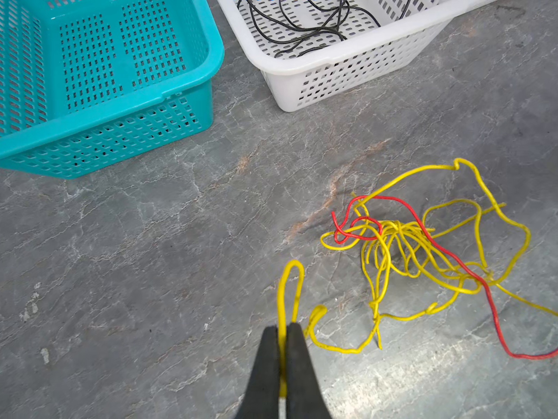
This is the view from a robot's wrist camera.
camera depth of point 431,392:
8.6 in
camera depth of point 350,85:
11.8 in
lens-to-point 437,248 distance:
9.9 in
measured depth of point 157,230:
10.6 in
camera proximity point 445,335 vs point 408,173:
point 445,335
point 357,18 distance to camera:
13.7 in
